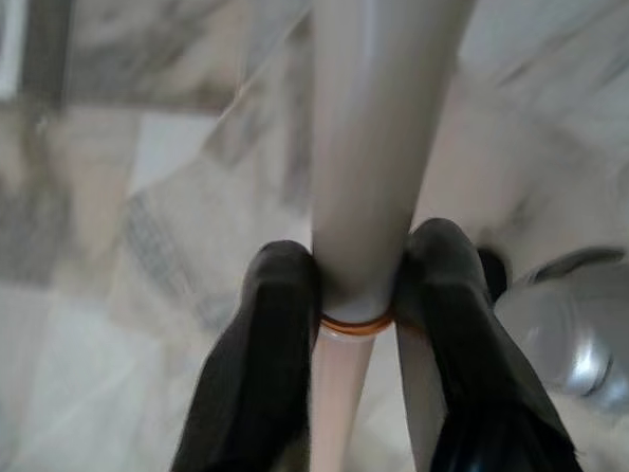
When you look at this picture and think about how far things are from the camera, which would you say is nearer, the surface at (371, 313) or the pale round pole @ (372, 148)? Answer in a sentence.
The pale round pole @ (372, 148) is closer to the camera.

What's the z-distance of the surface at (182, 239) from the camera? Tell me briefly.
Approximately 71.8 cm.

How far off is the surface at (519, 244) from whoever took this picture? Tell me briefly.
Estimated at 62.8 cm.

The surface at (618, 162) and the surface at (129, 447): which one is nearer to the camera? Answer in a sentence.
The surface at (618, 162) is in front.

